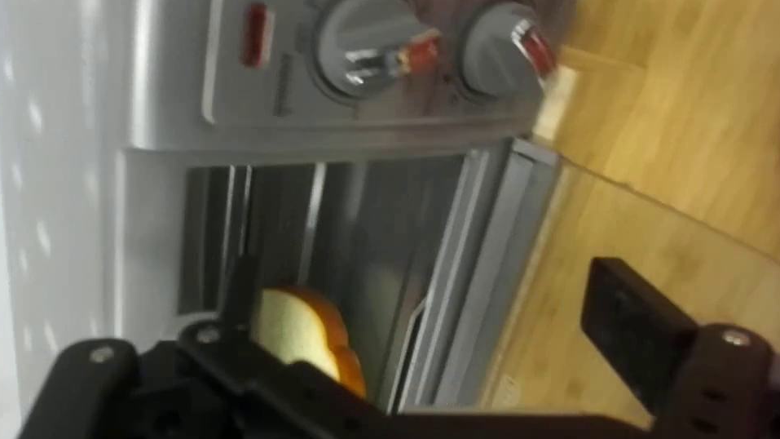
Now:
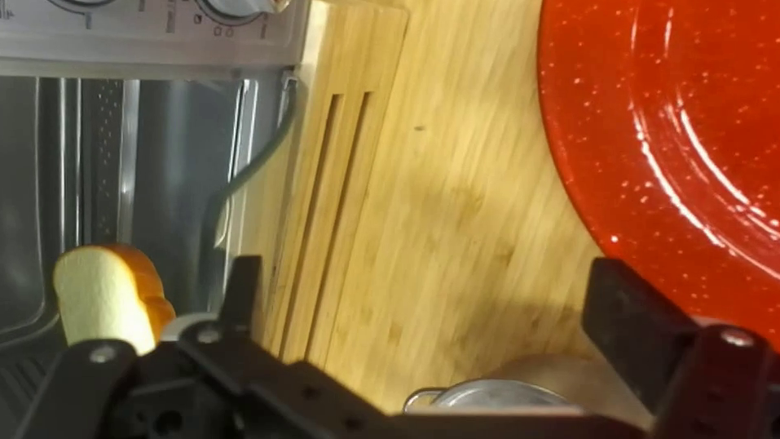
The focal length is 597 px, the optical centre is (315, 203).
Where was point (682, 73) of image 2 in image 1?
out of view
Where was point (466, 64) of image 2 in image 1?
[692, 122]
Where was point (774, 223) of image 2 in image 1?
out of view
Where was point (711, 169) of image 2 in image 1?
out of view
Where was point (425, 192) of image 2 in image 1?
[625, 251]
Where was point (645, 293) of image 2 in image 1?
on the gripper
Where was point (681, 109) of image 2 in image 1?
out of view
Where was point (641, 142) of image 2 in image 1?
out of view
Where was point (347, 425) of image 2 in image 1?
on the gripper
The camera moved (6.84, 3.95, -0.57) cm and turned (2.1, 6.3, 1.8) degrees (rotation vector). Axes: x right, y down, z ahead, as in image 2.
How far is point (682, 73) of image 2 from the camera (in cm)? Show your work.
In image 1: out of view, so can't triangulate
Estimated depth ≈ 24.0 cm
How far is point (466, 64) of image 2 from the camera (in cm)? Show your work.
In image 1: (692, 122)
Lens distortion: small
Without the rotation = (692, 122) rotated by (-2.1, -6.3, -1.8) degrees = (602, 138)
Parallax in x = 602 - 466 = 136 px
Pixels from centre = 602 - 315 = 287 px
Depth = (focal length · move right - pixels from centre · move ahead) / parallax = (597 · 6.84 - 287 · (-0.57)) / 136 = (4083.48 - (-163.59)) / 136 = 4247.07 / 136 = 31.2 cm
